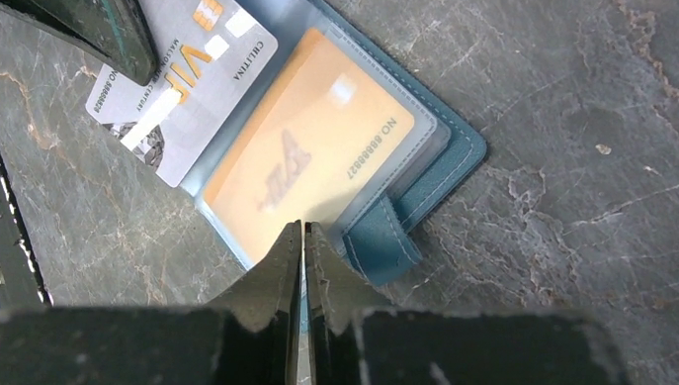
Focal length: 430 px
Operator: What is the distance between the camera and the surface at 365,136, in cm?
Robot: About 14 cm.
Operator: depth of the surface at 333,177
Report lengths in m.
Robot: About 0.15 m.
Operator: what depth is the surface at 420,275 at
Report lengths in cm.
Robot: About 15 cm.
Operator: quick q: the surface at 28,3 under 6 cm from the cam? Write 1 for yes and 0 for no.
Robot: 0
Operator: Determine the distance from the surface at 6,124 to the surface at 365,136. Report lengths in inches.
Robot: About 10 in.
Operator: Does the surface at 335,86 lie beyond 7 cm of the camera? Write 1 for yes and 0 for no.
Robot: 1
